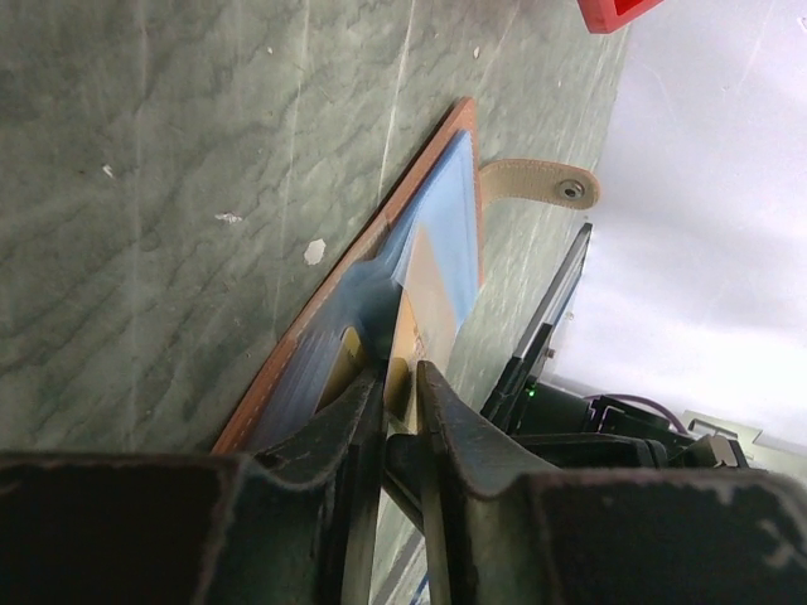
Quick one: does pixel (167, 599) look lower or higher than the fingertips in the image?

lower

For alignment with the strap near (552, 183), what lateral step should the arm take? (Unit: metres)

right 0.059 metres

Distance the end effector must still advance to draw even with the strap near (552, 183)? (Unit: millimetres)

85 millimetres

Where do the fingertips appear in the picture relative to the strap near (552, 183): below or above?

below

